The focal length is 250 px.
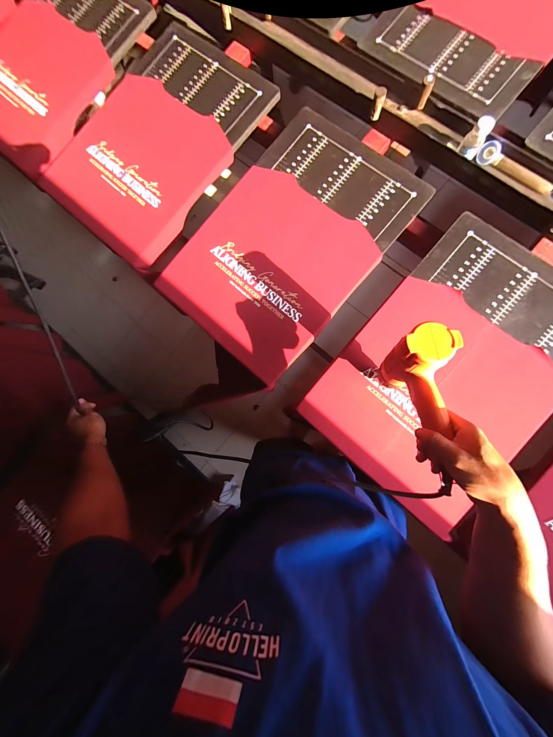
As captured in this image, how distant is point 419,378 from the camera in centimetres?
35.9

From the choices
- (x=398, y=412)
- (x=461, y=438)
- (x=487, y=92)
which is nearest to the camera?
(x=461, y=438)

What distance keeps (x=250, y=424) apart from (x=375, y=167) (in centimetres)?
127.8

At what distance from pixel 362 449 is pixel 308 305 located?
35.0cm

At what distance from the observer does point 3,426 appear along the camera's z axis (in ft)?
2.875

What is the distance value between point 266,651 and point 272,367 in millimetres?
455

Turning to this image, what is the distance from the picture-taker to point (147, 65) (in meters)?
0.715

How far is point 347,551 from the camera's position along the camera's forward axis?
301 millimetres

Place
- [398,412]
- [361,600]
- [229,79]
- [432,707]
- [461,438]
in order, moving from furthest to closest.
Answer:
[229,79]
[398,412]
[461,438]
[361,600]
[432,707]

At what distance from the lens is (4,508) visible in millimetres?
679

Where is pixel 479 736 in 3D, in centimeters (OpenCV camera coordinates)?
(13.5, 24.5, 16.4)

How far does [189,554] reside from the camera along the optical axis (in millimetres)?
613

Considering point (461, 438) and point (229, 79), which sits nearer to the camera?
point (461, 438)

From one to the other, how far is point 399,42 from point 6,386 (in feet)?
5.296

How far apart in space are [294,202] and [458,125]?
0.408 m

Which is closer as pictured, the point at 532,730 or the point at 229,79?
the point at 532,730

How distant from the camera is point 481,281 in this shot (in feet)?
1.804

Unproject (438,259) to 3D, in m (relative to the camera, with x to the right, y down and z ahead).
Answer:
(0.370, -0.249, 0.564)

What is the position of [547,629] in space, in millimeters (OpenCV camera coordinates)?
(286, 276, 262)

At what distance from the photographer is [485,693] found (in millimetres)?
199

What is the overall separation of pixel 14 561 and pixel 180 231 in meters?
1.012

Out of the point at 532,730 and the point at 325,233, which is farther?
the point at 325,233

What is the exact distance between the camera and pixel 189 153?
665 millimetres
